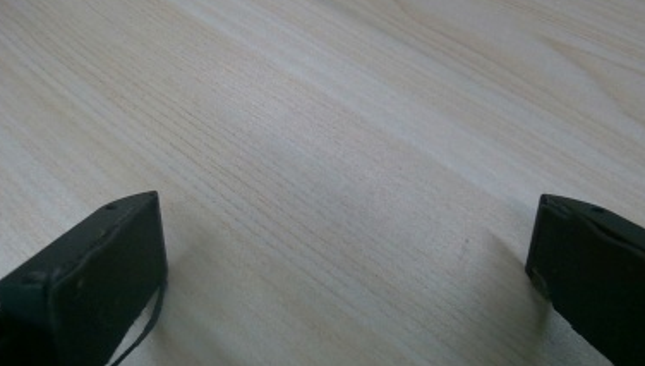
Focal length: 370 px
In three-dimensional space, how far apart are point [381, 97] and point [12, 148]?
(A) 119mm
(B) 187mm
(A) 119mm

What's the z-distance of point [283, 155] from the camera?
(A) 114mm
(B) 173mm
(A) 114mm

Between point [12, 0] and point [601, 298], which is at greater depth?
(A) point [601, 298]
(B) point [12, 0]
(B) point [12, 0]

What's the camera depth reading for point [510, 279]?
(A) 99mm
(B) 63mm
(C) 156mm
(A) 99mm

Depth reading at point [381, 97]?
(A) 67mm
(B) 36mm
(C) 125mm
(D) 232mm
(C) 125mm

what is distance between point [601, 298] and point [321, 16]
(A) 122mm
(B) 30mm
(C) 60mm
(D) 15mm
(A) 122mm

